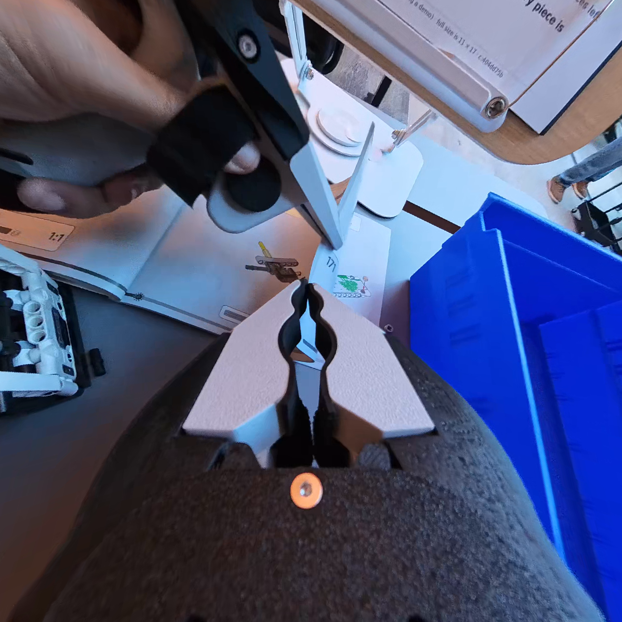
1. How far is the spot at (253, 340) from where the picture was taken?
About 9.2 cm.
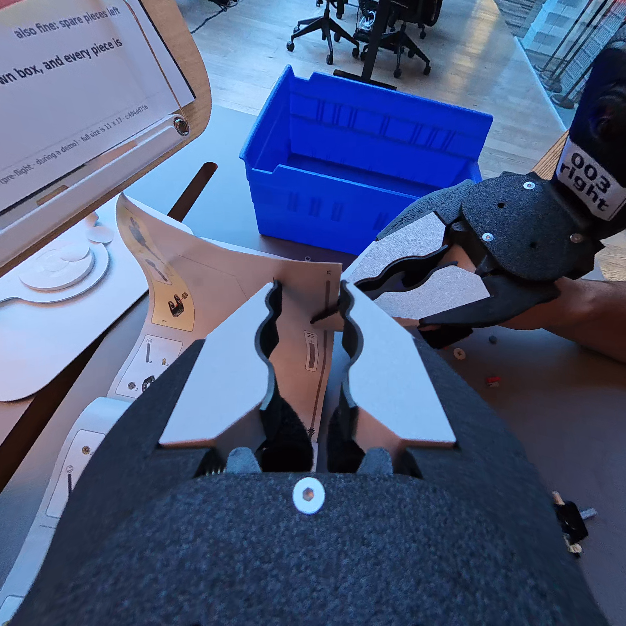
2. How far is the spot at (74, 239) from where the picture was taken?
About 27.7 cm.
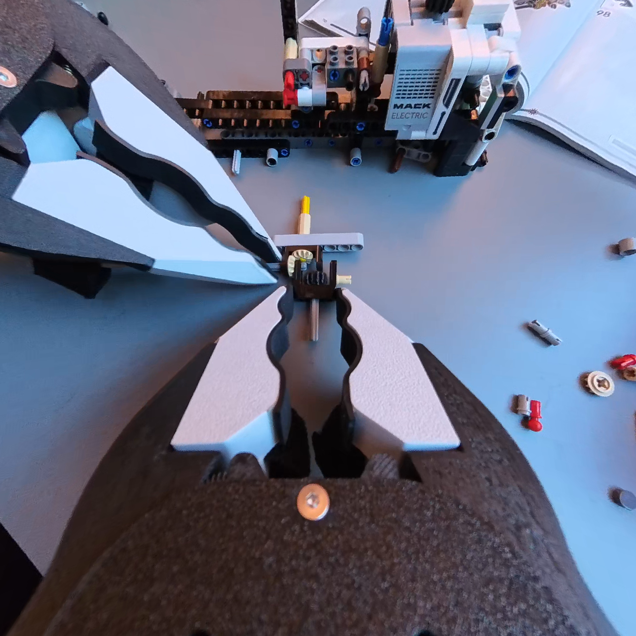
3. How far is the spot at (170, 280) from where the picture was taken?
About 16.1 cm.
